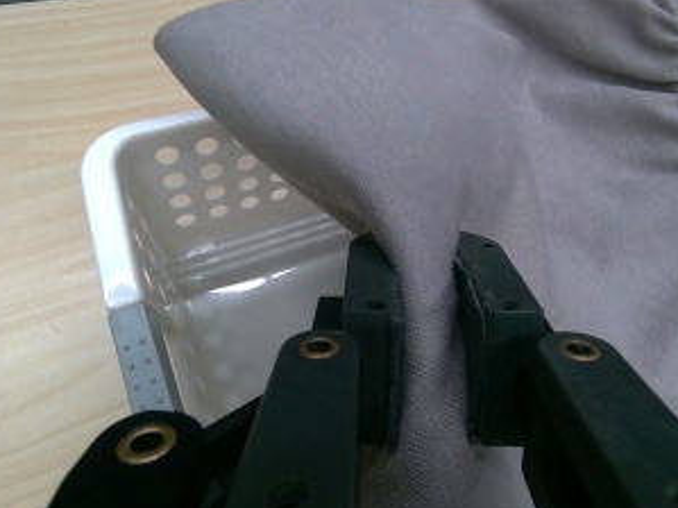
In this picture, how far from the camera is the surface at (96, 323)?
about 22.8 cm
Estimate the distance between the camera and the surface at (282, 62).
about 9.7 cm
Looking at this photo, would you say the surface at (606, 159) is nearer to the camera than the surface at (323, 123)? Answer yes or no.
no
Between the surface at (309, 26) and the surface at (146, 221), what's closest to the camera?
the surface at (309, 26)
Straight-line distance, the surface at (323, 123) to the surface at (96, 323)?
about 18.0 cm
